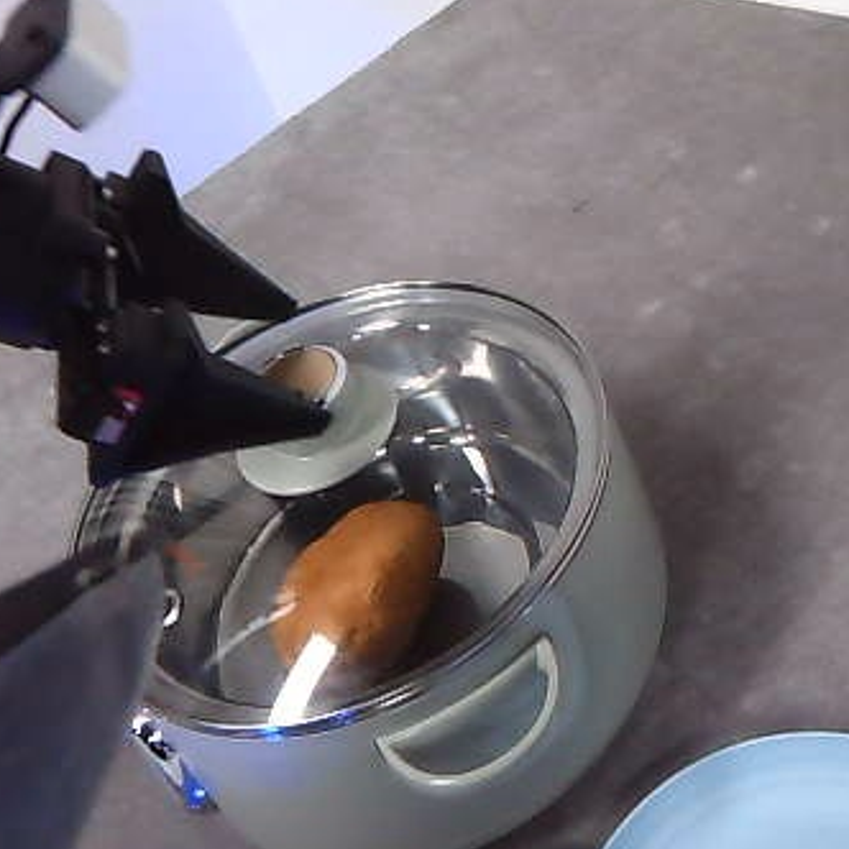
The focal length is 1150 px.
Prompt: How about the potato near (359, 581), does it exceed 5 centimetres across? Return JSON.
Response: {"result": true}

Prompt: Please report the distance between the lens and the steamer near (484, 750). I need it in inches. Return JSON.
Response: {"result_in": 17.1}

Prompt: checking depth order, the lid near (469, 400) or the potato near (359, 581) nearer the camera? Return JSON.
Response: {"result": "potato"}

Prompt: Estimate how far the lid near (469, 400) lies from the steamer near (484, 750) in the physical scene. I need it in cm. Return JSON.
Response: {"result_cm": 19.1}

